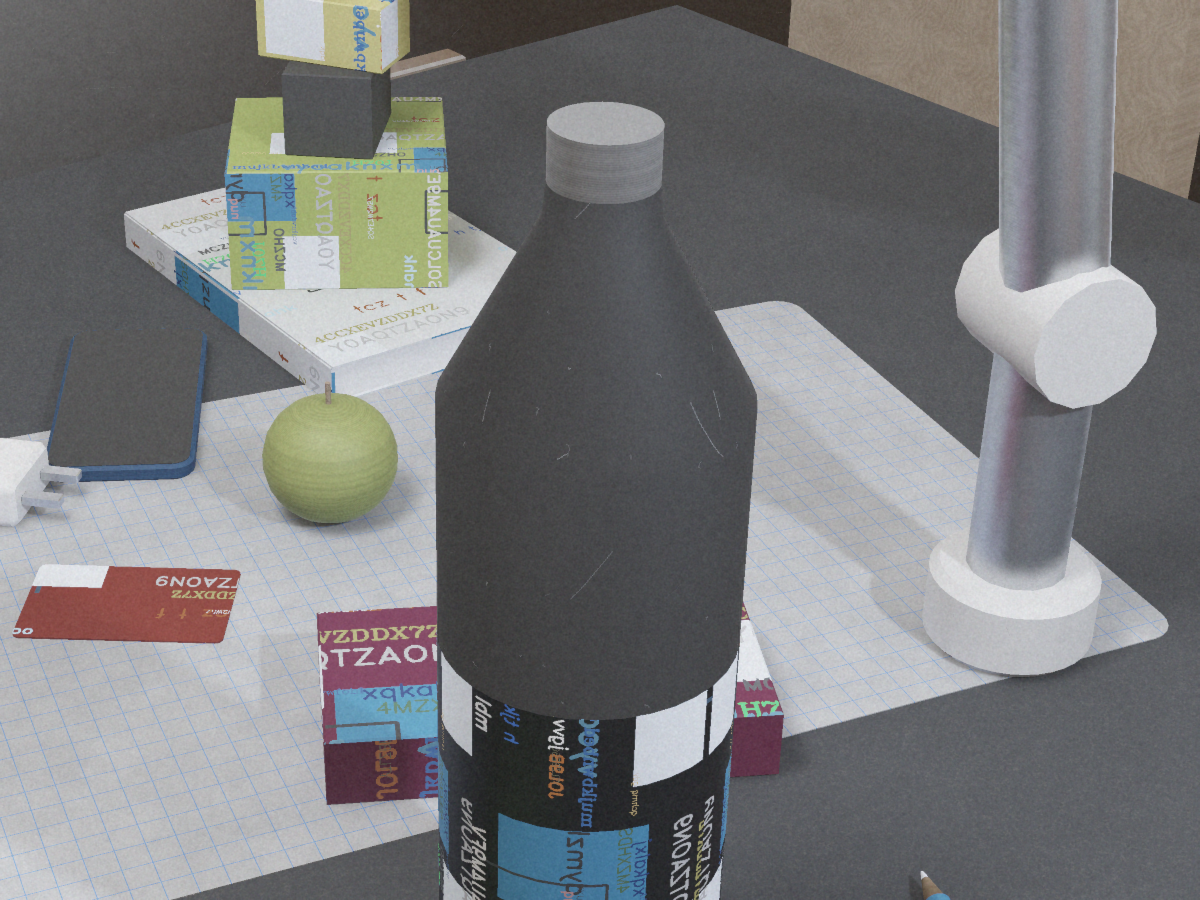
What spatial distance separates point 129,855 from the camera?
30.20 inches

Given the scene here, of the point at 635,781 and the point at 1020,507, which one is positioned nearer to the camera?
the point at 635,781

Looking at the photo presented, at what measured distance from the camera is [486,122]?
1.39m

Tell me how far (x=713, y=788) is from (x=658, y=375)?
5.53 inches

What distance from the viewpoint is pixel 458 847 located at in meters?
0.64

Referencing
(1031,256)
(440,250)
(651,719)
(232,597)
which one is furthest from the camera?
(440,250)

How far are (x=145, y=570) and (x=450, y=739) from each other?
33.9 cm

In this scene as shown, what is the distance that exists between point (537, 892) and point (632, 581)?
11.1 cm

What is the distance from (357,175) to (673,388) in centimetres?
56.6

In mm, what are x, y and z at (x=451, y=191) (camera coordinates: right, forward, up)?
(-89, 1290, 154)

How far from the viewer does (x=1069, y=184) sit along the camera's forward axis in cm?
77.7

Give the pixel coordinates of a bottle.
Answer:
(591, 547)

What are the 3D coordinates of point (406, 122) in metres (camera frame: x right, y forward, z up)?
(-0.103, 1.149, 0.174)

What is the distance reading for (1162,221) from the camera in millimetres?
1284

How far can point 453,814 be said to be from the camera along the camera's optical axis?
0.64 m

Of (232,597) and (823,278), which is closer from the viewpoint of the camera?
(232,597)

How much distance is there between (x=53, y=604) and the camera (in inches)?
35.43

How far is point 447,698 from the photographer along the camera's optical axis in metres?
0.62
